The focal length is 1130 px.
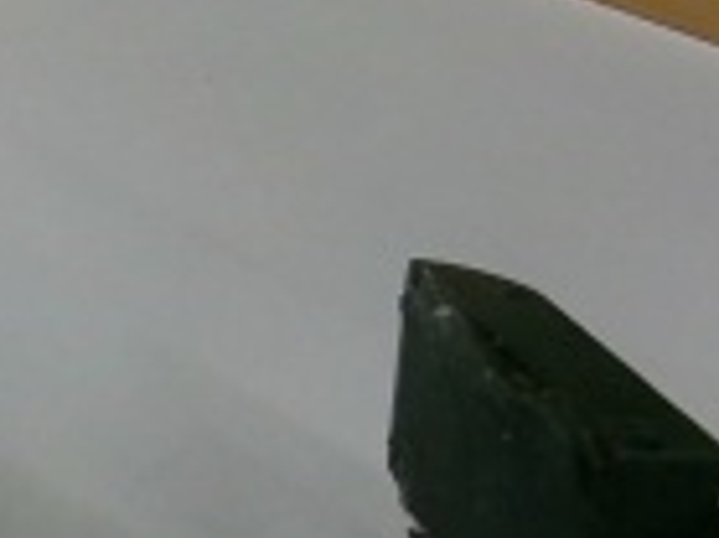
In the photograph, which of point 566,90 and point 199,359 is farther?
point 566,90

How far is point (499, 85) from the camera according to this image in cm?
22.6

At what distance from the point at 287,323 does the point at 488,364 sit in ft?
0.313

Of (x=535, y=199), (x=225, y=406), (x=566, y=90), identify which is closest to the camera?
(x=225, y=406)

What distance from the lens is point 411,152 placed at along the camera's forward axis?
0.210 m

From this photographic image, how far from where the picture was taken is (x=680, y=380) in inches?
7.32

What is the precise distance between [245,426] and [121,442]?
0.72 inches

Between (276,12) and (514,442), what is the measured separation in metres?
0.163

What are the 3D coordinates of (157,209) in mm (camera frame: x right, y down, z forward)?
(-35, -10, 192)

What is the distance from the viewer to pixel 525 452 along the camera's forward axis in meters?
0.083

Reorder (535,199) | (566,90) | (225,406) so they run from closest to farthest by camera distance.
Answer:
(225,406)
(535,199)
(566,90)

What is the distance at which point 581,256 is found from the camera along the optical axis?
200 millimetres

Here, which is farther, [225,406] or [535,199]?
[535,199]

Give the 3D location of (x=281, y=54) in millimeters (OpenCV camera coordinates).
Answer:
(-16, -42, 223)

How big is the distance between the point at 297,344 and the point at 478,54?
0.267ft

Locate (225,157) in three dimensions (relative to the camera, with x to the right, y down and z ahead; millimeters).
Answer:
(-24, -20, 203)

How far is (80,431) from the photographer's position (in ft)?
0.528

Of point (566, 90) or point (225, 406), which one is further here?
point (566, 90)

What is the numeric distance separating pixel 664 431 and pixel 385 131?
13.9 centimetres

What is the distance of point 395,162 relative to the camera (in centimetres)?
20.8

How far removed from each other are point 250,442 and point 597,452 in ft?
0.310

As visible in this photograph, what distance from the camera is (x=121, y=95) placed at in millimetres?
209

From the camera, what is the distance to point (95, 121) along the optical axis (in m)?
0.204
